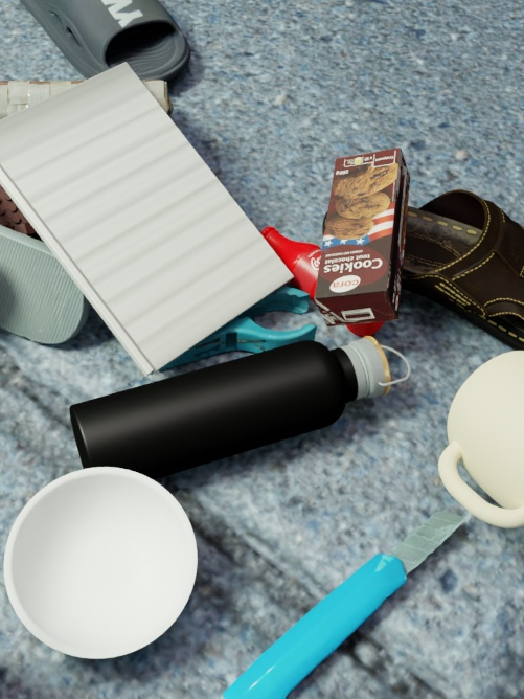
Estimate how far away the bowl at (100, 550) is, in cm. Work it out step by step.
Edges: (2, 562), (197, 562)
Real size across the line of sight ≈ 11.6 cm
Size in pixels = 197 - 2 = 195 px
Focal length ≈ 960 px
Distance from the camera = focal length · real size / size in pixels = 960 · 11.6 / 195 = 57.1 cm
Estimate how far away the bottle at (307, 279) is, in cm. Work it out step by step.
Edges: (269, 225), (363, 337)
Real size across the line of sight ≈ 11.1 cm
Size in pixels = √((363 - 269)² + (337 - 225)²) = 146 px
Distance from the camera = focal length · real size / size in pixels = 960 · 11.1 / 146 = 73.0 cm
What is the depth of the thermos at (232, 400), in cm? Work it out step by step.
Edges: (79, 452), (389, 366)
Real size across the line of sight ≈ 21.4 cm
Size in pixels = √((389 - 79)² + (452 - 366)²) = 322 px
Distance from the camera = focal length · real size / size in pixels = 960 · 21.4 / 322 = 63.8 cm
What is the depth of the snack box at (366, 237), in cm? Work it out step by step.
Edges: (367, 152), (353, 328)
Real size across the line of sight ≈ 12.8 cm
Size in pixels = √((367 - 353)² + (328 - 152)²) = 177 px
Distance from the camera = focal length · real size / size in pixels = 960 · 12.8 / 177 = 69.4 cm
